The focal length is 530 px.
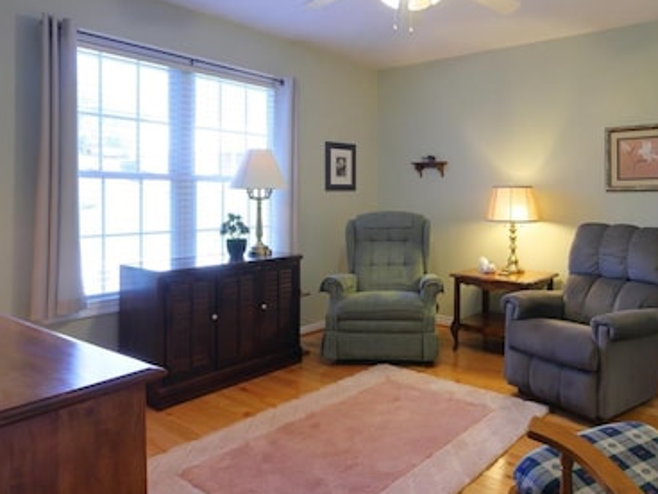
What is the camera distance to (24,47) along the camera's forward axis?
10.1 ft

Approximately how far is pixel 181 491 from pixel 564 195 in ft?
10.4

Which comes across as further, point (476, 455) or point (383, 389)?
point (383, 389)

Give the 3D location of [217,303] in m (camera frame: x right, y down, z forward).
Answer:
(-0.66, 0.33, 3.51)

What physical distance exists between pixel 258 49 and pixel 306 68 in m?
0.49

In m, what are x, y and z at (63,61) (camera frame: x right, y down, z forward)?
(-1.43, -1.04, 3.11)

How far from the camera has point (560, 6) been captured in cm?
312

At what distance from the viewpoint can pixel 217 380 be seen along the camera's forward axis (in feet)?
11.5

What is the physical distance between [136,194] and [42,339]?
7.65 ft

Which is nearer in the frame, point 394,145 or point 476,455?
point 476,455

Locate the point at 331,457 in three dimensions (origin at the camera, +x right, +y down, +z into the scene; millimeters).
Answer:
(35, 947, 2544)

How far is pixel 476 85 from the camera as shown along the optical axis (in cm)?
437

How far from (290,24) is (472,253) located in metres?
2.42

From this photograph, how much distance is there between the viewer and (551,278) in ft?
12.5

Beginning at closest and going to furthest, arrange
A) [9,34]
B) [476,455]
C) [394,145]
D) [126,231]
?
[476,455]
[9,34]
[126,231]
[394,145]

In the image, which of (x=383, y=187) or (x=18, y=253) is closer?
(x=18, y=253)

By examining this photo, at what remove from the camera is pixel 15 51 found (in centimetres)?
306

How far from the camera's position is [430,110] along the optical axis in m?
4.73

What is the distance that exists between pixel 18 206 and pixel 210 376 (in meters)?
1.42

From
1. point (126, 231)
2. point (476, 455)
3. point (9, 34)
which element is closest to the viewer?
point (476, 455)

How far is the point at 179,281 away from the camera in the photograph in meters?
3.30

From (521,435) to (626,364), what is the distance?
0.69 meters

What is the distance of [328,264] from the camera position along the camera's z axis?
4.82m
